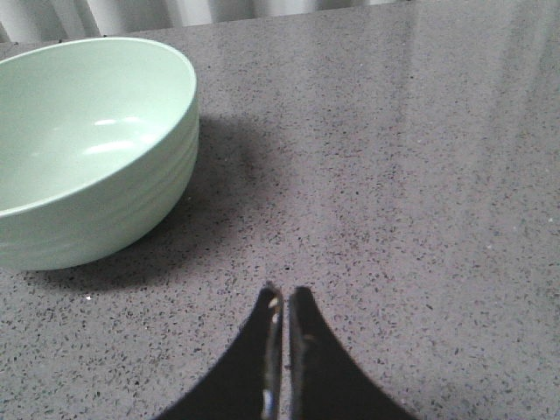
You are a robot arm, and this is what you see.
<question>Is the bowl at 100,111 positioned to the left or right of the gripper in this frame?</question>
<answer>Left, no doubt.</answer>
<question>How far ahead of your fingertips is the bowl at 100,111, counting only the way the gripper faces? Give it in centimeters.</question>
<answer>26.7 cm from the fingertips.</answer>
